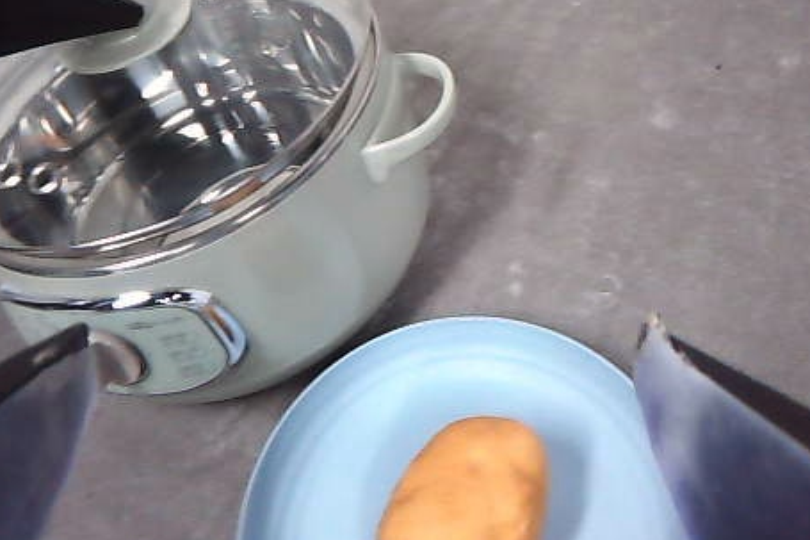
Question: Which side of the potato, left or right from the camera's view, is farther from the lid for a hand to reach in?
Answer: Right

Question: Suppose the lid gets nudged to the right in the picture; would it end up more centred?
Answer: Yes

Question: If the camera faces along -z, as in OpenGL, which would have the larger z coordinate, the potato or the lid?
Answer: The potato

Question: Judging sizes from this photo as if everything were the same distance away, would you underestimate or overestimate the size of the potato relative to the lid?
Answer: Overestimate

